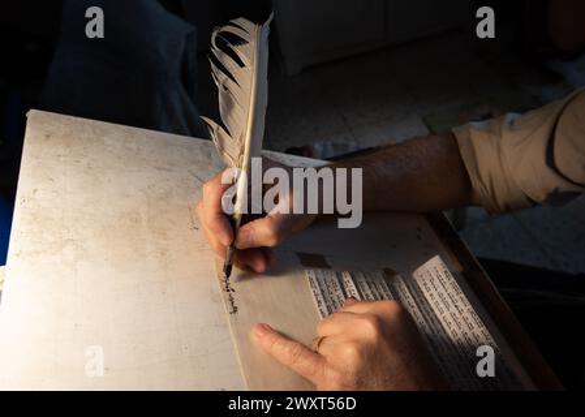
Which is nearer to us in this shot, the point at (69,94) or the point at (353,275)?
the point at (353,275)

Between the point at (86,293) and the point at (347,202), which is further from where the shot was taken?
the point at (347,202)

Distance between the point at (353,275) and the point at (69,94) please
Roughly is fine.
54 cm

Depth of the quill pen at pixel (239,104) from the viewer? Roughly is fine.
80 cm

Based on this photo, what's the distance between the point at (86,293) and the quill pen at pixel (239,104)? Roughly is fine.
23 cm

